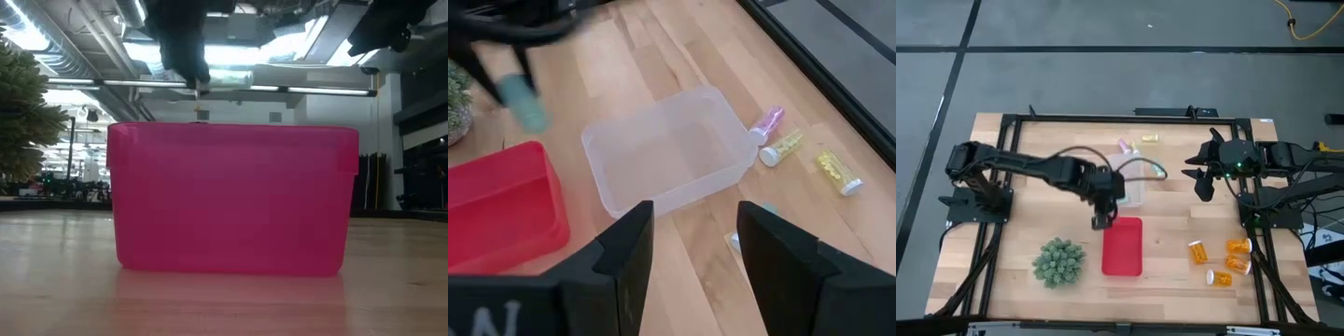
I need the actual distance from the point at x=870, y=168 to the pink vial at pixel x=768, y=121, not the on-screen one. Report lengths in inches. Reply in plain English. Roughly 5.7 inches.
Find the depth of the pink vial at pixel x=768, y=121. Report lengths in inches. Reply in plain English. Approximately 16.5 inches.
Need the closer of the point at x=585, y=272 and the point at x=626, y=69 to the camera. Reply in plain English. The point at x=585, y=272 is the nearer one.
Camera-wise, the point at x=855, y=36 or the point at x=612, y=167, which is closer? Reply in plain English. Closer: the point at x=612, y=167
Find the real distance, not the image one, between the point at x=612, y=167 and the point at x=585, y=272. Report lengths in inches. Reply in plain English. Straight line: 14.0 inches.
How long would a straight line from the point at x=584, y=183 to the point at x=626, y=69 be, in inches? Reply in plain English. Roughly 8.7 inches.
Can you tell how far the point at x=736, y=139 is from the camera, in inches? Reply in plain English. 15.4 inches, roughly.
